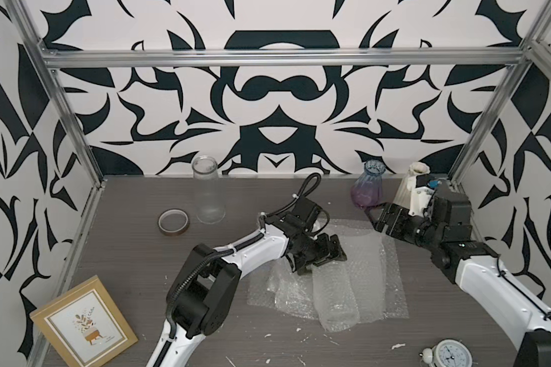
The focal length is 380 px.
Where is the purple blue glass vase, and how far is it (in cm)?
(369, 185), 107.3 cm
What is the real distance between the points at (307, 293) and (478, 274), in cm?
44.3
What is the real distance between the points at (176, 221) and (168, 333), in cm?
52.7
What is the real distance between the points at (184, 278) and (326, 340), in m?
0.438
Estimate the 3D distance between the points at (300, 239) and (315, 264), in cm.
13.7
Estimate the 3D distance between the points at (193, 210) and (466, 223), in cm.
71.2
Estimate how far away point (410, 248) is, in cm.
95.7
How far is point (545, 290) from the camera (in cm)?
89.5
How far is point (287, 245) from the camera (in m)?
0.764
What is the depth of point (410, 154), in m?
1.210
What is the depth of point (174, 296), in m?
0.626
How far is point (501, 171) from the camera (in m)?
1.048
